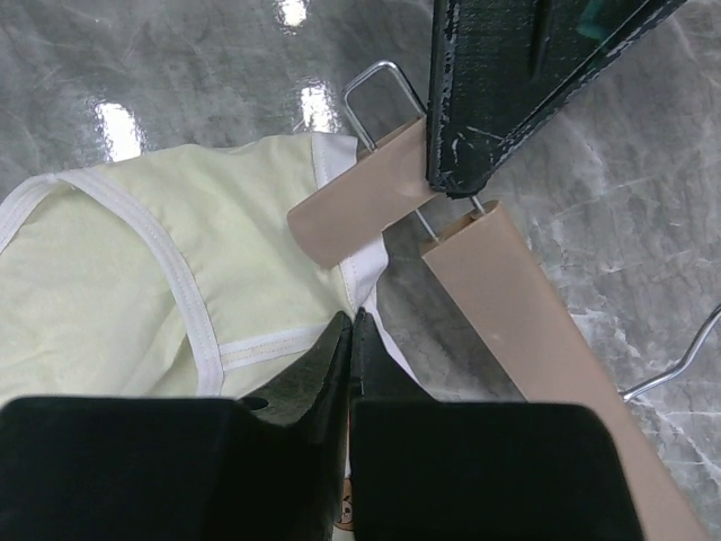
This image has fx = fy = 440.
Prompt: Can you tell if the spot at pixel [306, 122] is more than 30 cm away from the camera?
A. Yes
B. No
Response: B.

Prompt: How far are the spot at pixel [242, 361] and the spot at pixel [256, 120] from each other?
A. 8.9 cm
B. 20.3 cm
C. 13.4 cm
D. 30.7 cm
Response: A.

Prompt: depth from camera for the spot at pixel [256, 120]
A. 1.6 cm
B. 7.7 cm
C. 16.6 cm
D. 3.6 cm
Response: C.

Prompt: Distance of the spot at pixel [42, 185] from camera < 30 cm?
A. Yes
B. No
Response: A.

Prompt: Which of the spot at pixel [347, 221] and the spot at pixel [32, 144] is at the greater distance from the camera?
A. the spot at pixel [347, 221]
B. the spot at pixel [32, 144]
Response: B.

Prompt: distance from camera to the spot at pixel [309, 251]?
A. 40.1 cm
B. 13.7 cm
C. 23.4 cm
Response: B.

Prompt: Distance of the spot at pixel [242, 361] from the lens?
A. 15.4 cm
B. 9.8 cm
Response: A.

